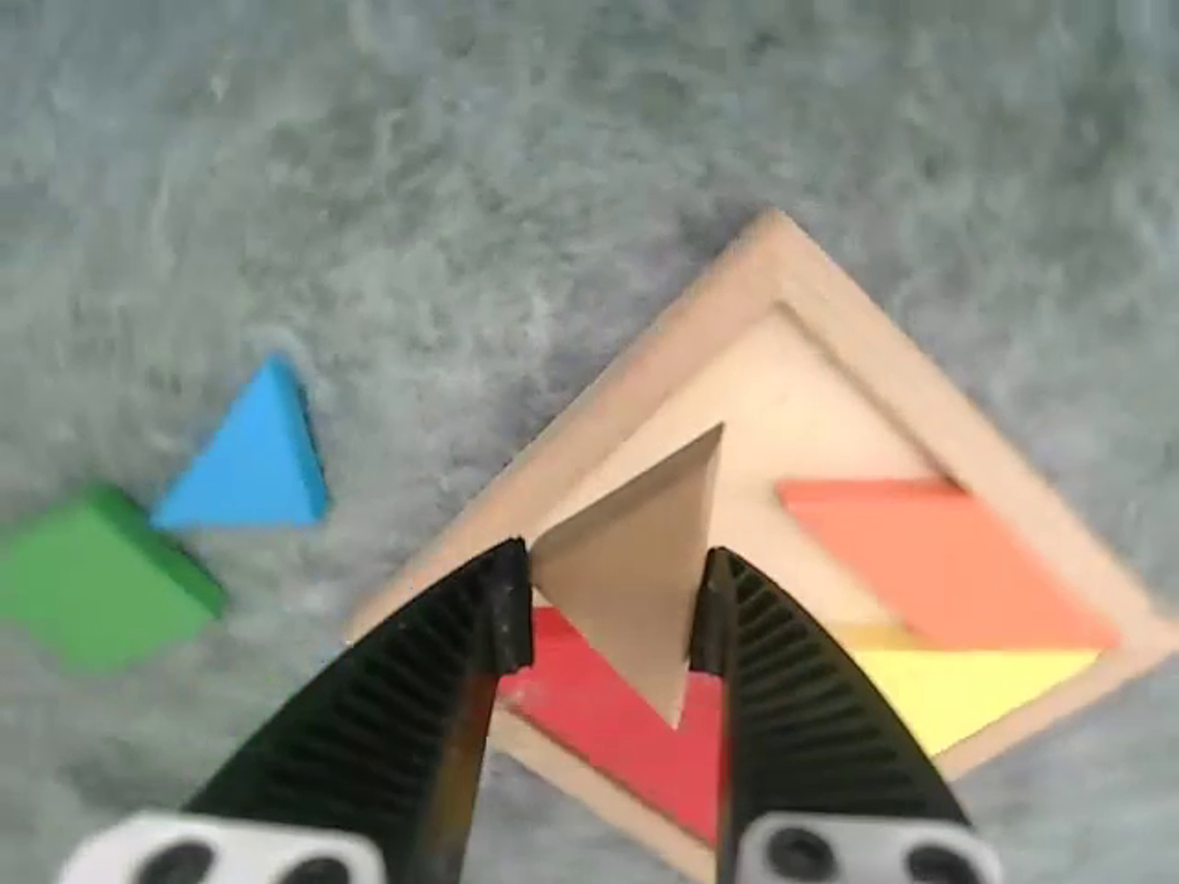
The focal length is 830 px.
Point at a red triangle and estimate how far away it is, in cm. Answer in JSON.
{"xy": [618, 726], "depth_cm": 18.1}
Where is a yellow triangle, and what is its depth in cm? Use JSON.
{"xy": [960, 691], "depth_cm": 17.5}
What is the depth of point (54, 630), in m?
0.170
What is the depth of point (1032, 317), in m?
0.146
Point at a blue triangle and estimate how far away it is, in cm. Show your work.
Position in the image: (249, 459)
Opposite edges: (212, 437), (322, 518)
Apparent size = sqrt((322 - 212)^2 + (518 - 437)^2) = 137 px
Real size ≈ 2.4 cm
Depth = focal length * real size / apparent size = 830 * 2.4 / 137 = 14.5 cm
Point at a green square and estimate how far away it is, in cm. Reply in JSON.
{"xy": [91, 579], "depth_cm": 16.4}
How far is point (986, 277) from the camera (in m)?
0.143
